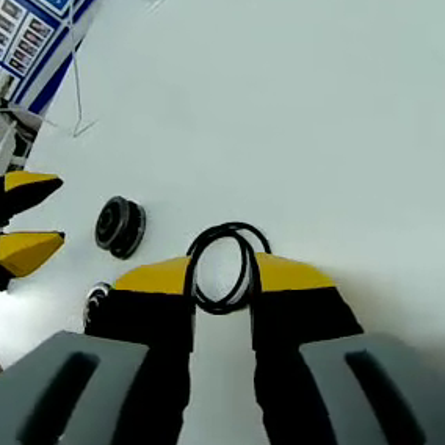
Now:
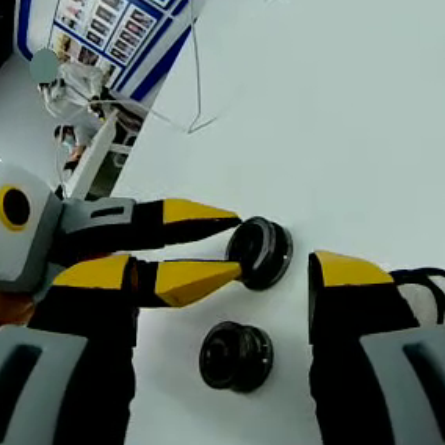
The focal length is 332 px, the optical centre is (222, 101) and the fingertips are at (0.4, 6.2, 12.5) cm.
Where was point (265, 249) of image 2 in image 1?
[121, 223]
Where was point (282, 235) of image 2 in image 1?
[136, 211]
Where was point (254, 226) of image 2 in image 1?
[114, 203]
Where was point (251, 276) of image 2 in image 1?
[110, 247]
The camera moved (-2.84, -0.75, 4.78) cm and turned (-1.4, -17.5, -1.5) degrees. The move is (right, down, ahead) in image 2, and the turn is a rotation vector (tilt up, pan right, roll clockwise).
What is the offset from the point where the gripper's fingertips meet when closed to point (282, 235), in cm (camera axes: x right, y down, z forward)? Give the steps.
Match in image 1: (136, 211)
Lens distortion: too large to triangulate
Estimated depth ≈ 17.6 cm
Right of the camera ≈ 3.4 cm
Down from the camera ≈ 7.7 cm
From the fingertips = (right, down, depth) − fingertips = (3.4, 7.7, 17.6) − (0.4, 6.2, 12.5) = (3.0, 1.5, 5.1) cm
Between the fingers? no
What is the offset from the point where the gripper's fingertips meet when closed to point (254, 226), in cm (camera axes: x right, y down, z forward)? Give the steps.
Match in image 1: (114, 203)
Lens distortion: too large to triangulate
Estimated depth ≈ 18.6 cm
Right of the camera ≈ 1.9 cm
Down from the camera ≈ 7.4 cm
From the fingertips = (right, down, depth) − fingertips = (1.9, 7.4, 18.6) − (0.4, 6.2, 12.5) = (1.5, 1.2, 6.1) cm
Between the fingers? no
